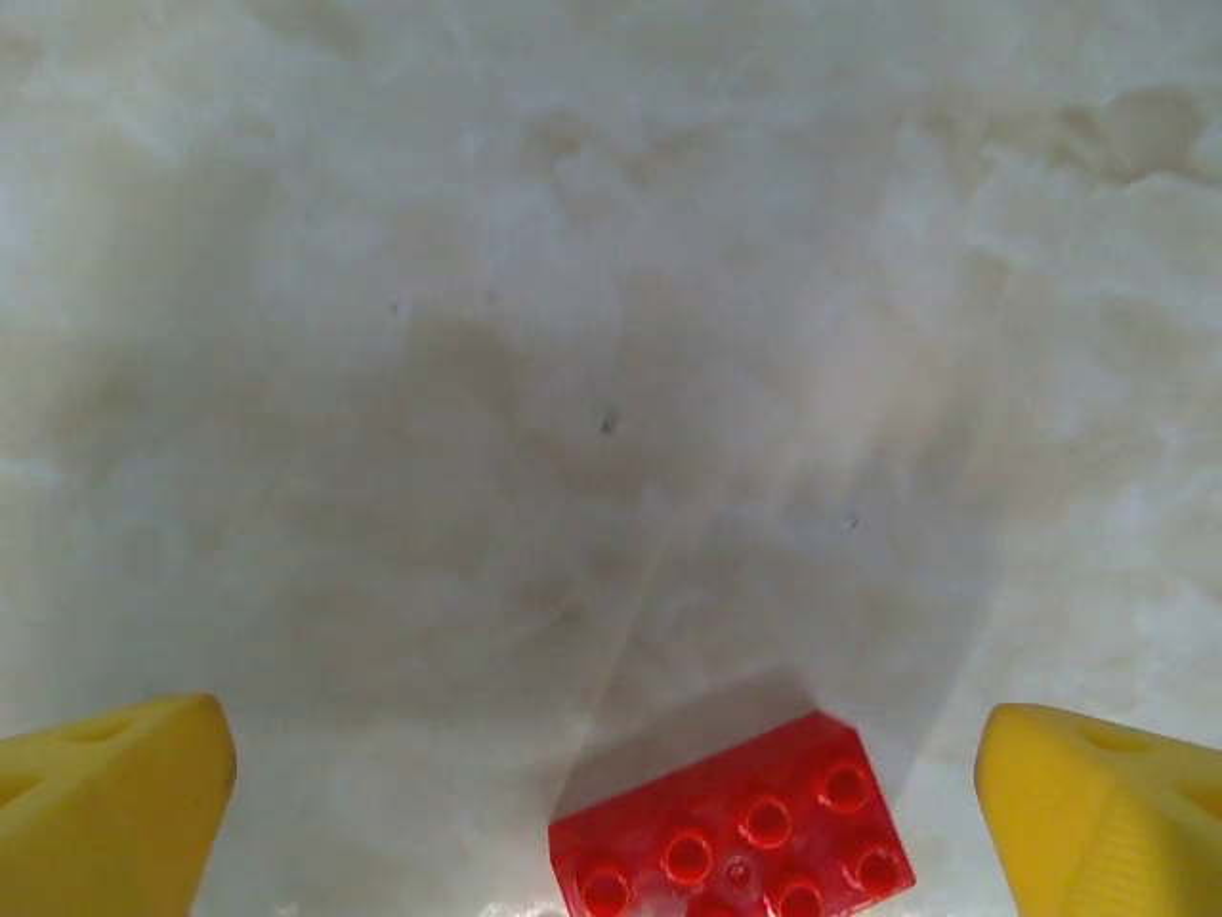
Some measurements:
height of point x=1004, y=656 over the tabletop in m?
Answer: 0.000 metres
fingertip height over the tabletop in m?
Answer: 0.066 metres
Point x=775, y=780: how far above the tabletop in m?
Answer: 0.020 metres
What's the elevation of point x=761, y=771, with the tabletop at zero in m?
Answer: 0.018 metres
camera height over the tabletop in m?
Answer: 0.163 metres
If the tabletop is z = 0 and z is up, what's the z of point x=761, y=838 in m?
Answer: 0.022 metres
